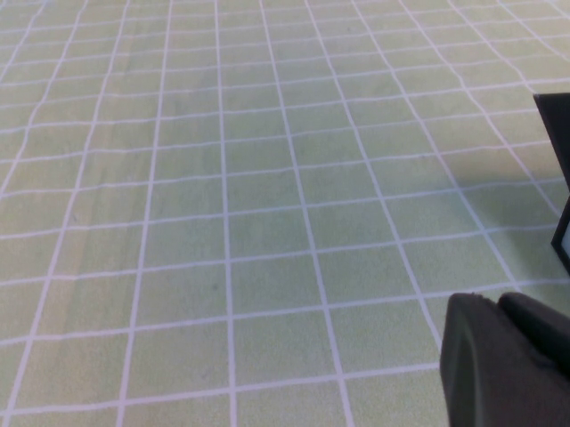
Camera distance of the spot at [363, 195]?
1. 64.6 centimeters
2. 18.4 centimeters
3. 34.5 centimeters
3
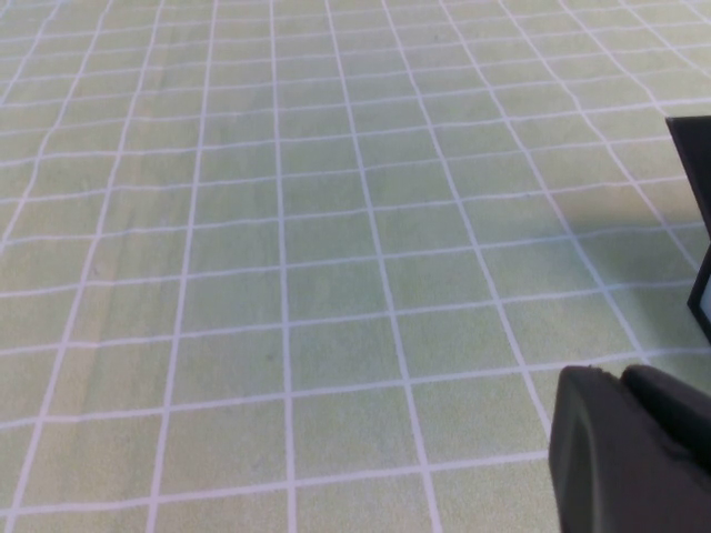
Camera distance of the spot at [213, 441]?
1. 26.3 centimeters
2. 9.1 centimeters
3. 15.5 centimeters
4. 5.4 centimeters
1
